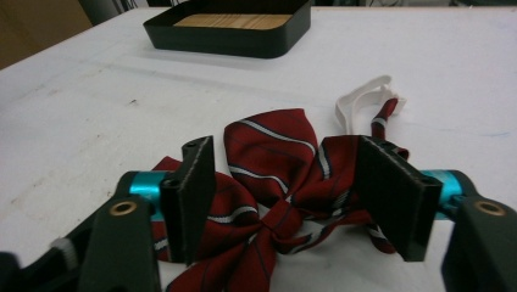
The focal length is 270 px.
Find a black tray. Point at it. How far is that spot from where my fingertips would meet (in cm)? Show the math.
Where the fingertips would meet: pixel (279, 161), depth ≈ 11.2 cm
Black tray: pixel (265, 43), depth ≈ 26.3 cm
Ahead = object depth - fingertip depth = 26.3 - 11.2 = 15.1 cm
Right of the fingertips ≈ -0.2 cm
Down from the fingertips ≈ -10.9 cm
Straight-line distance = √(ahead² + right² + down²) = √(15.1² + (-0.2)² + (-10.9)²) = 18.6 cm
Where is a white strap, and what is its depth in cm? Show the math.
Position in the image: (372, 94)
Edge pixels: (338, 120), (393, 92)
Size in pixels = √((393 - 338)² + (120 - 92)²) = 62 px
Physical size ≈ 4.4 cm
Depth = focal length × physical size / size in pixels = 270 × 4.4 / 62 = 19.2 cm
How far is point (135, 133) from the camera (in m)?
0.218
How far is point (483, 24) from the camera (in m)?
0.252
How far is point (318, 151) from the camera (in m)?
0.155
